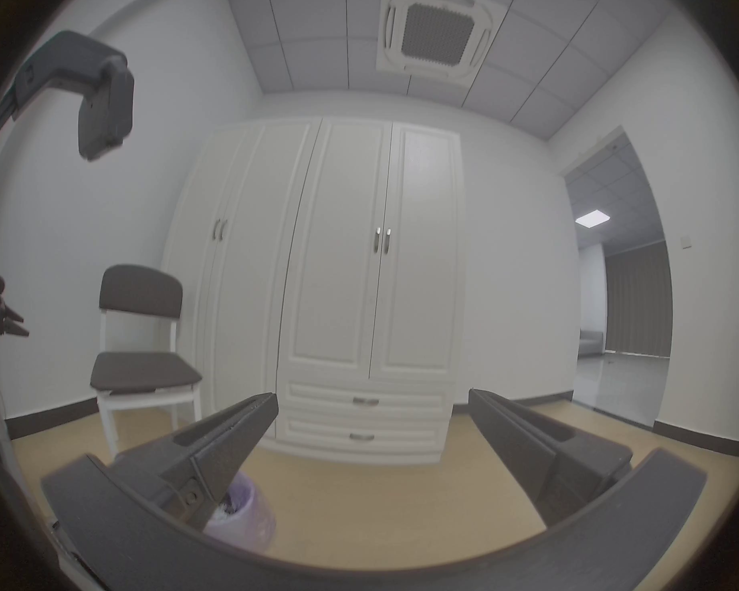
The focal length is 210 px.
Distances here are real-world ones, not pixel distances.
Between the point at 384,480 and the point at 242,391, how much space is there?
0.750 m

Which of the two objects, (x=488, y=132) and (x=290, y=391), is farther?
(x=488, y=132)

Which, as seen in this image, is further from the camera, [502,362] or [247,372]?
[502,362]

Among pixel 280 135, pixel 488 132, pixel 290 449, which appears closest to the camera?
pixel 290 449

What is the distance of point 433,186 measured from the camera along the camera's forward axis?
929mm

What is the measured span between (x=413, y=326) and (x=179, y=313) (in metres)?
1.084

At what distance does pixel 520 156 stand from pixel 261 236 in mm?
2517

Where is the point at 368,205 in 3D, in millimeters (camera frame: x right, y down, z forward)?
(-4, -411, 907)

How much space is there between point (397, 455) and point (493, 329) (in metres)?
1.144

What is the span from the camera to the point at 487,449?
925mm

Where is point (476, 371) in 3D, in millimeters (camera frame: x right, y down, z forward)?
(815, 580, 1429)

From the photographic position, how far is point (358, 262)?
2.904 feet

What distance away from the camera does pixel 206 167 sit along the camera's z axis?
0.891 metres

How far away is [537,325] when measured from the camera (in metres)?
1.470

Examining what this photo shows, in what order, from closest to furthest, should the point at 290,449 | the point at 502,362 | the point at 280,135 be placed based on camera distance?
the point at 290,449 < the point at 280,135 < the point at 502,362

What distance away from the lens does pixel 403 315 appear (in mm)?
877

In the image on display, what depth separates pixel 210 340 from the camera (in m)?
0.829

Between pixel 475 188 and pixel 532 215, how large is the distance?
0.623 m

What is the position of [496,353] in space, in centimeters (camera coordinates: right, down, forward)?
(98.7, 45.1, 144.2)

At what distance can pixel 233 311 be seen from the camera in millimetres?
845

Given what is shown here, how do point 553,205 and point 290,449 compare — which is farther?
point 553,205

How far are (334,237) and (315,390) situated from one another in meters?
0.670

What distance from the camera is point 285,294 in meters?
0.861
